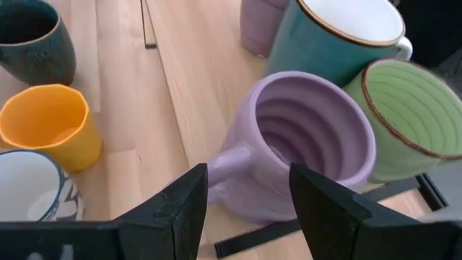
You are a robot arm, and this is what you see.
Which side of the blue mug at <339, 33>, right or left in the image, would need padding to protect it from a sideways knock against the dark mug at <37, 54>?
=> left
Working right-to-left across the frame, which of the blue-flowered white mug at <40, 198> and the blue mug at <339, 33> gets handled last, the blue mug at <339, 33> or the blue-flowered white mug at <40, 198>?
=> the blue-flowered white mug
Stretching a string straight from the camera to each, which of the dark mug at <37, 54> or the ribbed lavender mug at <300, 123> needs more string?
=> the dark mug
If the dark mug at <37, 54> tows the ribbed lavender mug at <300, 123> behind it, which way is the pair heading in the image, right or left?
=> left
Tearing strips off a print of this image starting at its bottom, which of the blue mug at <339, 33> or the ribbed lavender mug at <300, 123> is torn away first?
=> the ribbed lavender mug
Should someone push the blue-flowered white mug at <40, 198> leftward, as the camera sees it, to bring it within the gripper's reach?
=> no
